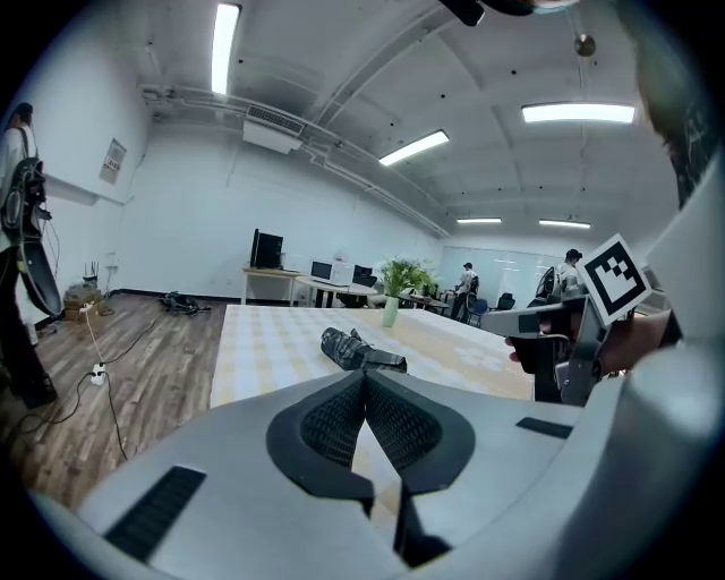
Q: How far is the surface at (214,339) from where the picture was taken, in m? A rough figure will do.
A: 1.59 m
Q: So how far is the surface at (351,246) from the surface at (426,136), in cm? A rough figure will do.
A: 294 cm
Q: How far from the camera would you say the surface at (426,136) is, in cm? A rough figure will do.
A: 187 cm
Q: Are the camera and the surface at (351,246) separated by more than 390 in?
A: no
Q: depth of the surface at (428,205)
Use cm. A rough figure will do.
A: 550 cm
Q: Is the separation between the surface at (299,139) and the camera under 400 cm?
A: yes
